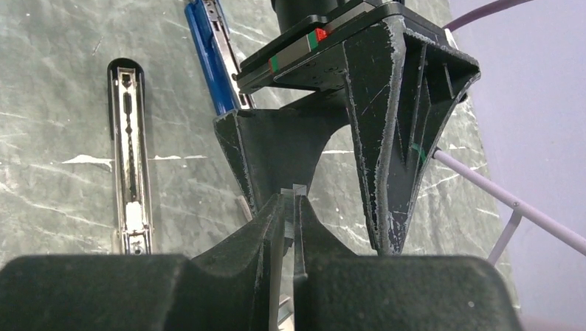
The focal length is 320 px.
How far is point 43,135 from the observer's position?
0.830 feet

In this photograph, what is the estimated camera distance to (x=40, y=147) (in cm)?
25.1

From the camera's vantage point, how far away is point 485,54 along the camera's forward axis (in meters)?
0.55

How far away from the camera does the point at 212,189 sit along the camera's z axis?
0.31 m

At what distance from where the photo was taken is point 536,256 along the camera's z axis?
1.644 feet

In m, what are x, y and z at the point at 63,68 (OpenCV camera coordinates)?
(-0.191, -0.081, 0.269)

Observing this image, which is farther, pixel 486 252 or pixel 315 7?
pixel 486 252

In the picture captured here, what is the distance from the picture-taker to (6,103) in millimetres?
246

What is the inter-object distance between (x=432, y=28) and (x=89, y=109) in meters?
0.27

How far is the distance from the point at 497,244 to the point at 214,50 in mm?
379

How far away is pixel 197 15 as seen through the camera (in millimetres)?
323

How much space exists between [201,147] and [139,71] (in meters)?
0.08

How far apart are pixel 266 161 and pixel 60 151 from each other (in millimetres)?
194

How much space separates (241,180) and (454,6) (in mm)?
632

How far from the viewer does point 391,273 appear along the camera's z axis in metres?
0.03

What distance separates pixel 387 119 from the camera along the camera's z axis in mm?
107

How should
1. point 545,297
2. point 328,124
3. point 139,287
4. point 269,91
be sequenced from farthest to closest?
1. point 545,297
2. point 269,91
3. point 328,124
4. point 139,287

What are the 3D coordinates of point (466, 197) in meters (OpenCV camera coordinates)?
(0.280, 0.052, 0.507)

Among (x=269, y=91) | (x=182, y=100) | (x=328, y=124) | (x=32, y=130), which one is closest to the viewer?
(x=328, y=124)

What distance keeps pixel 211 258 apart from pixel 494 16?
0.65 meters

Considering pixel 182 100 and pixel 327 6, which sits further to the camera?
pixel 182 100

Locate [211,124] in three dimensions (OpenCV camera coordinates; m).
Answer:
(-0.081, -0.041, 0.322)

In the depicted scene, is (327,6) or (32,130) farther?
(32,130)
